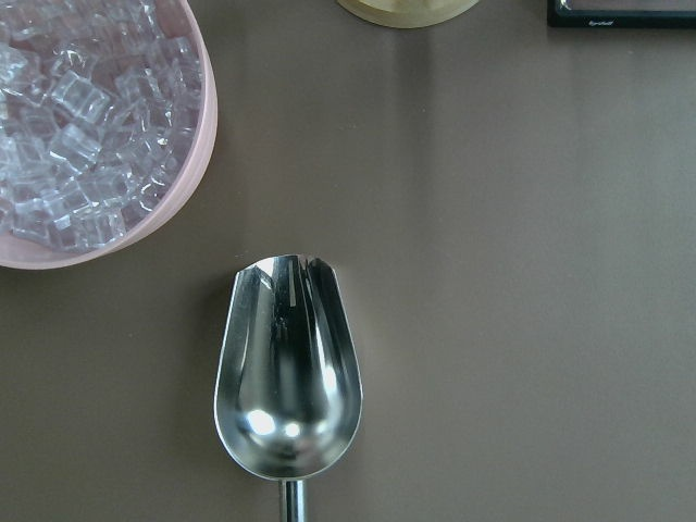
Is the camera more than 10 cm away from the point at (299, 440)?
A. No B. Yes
B
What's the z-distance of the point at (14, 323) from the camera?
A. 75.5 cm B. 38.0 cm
B
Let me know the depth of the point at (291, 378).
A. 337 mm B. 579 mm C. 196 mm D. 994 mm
A
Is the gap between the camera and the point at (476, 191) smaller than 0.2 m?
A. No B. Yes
A
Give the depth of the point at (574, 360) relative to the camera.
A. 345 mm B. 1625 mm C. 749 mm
A
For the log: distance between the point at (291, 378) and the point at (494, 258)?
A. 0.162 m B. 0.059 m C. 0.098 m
A
